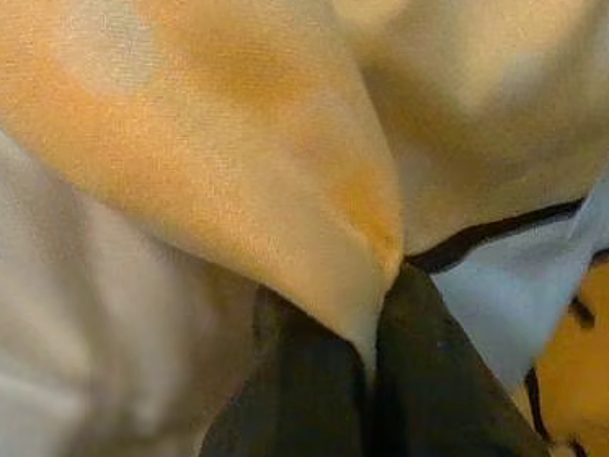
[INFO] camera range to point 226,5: 6.4 cm.
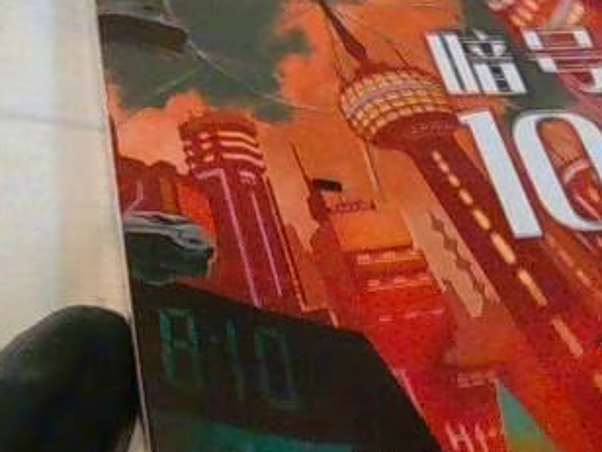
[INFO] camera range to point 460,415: 9.4 cm.
